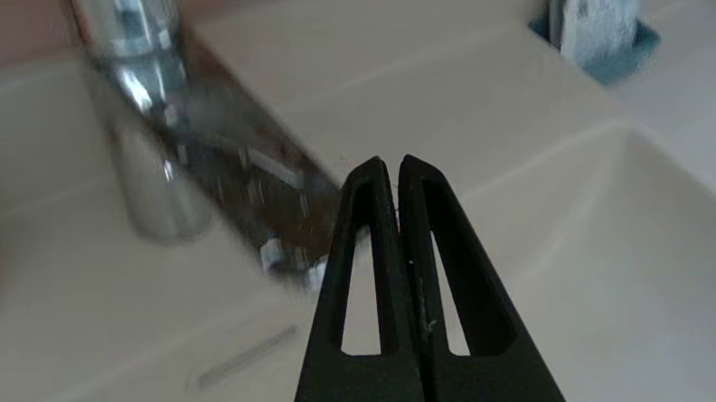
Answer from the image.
1. The spot at pixel 466,10 is it farther from camera than the spot at pixel 170,372? True or false?
True.
2. depth of the spot at pixel 595,334
Report lengths in meters. No need to be exact.
~0.41 m.
3. The spot at pixel 147,347 and the spot at pixel 117,51: which of them is farther from the lens?
The spot at pixel 147,347.
4. Which one is less deep in the scene, the spot at pixel 310,118 or the spot at pixel 687,38?
The spot at pixel 310,118.
5. What's the 3D distance the spot at pixel 466,10 to the spot at pixel 170,372, in meters? No need to be exact.
~0.31 m.
6. Give the 3D distance separating the spot at pixel 595,334 and the spot at pixel 147,347. Report lengths in meters. No need to be exact.
~0.29 m.
